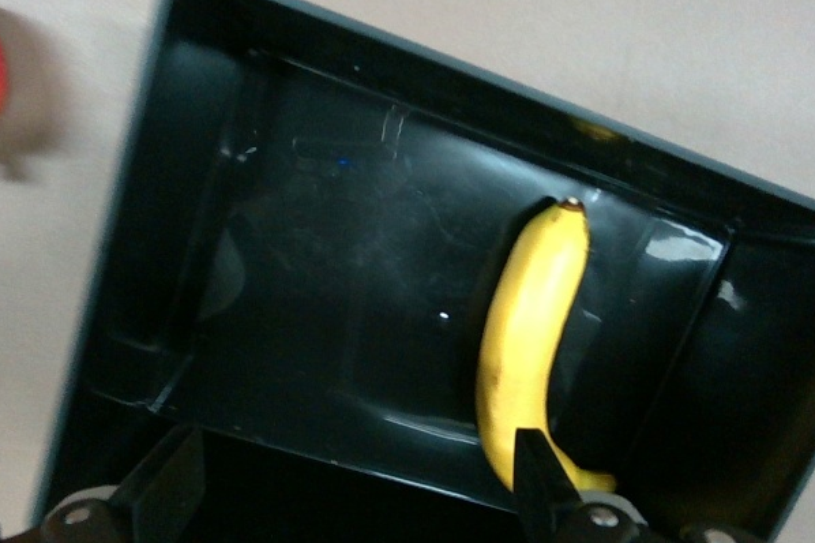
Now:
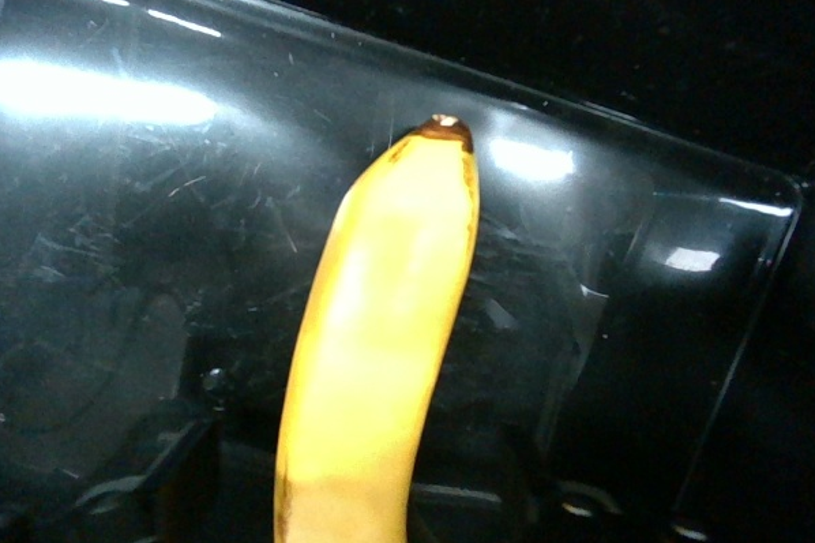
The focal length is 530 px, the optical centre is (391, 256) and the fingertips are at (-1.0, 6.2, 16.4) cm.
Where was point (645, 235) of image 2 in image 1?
[646, 241]
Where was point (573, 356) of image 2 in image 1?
[608, 304]
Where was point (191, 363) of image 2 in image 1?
[429, 310]
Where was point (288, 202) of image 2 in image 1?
[484, 231]
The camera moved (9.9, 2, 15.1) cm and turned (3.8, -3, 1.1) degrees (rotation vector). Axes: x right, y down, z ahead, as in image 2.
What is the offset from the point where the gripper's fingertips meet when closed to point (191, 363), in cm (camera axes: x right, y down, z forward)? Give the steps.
Same point in image 1: (429, 310)
Lens distortion: small
Without the rotation = (429, 310) rotated by (-3.8, 3, -1.1) degrees = (459, 345)
Disparity in x = 459 − 191 = 268 px
Pixels from centre = 459 − 391 = 68 px
Depth = (focal length × move right − pixels from centre × move ahead) ÷ disparity = (530 × 9.9 − 68 × 15.1) ÷ 268 = (5247 − 1026.8) ÷ 268 = 4220.2 ÷ 268 = 15.7 cm
Right of the camera = (x − centre x) × depth ÷ focal length = (191 − 391) × 15.7 ÷ 530 = -5.9 cm
Down from the camera = (y − centre y) × depth ÷ focal length = (363 − 256) × 15.7 ÷ 530 = 3.2 cm
Offset = (right, down, depth) − fingertips = (-5.9, 3.2, 15.7) − (-1.0, 6.2, 16.4) = (-4.9, -3.0, -0.7) cm
Between the fingers? no
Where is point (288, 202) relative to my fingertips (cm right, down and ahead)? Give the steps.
Same point in image 1: (484, 231)
Lens distortion: small
Without the rotation = (484, 231) rotated by (-3.8, 3, -1.1) degrees = (513, 264)
Disparity in x = 513 − 288 = 225 px
Pixels from centre = 513 − 391 = 122 px
Depth = (focal length × move right − pixels from centre × move ahead) ÷ disparity = (530 × 9.9 − 122 × 15.1) ÷ 225 = (5247 − 1842.2) ÷ 225 = 3404.8 ÷ 225 = 15.1 cm
Right of the camera = (x − centre x) × depth ÷ focal length = (288 − 391) × 15.1 ÷ 530 = -2.9 cm
Down from the camera = (y − centre y) × depth ÷ focal length = (202 − 256) × 15.1 ÷ 530 = -1.5 cm
Offset = (right, down, depth) − fingertips = (-2.9, -1.5, 15.1) − (-1.0, 6.2, 16.4) = (-1.9, -7.7, -1.3) cm
Between the fingers? no
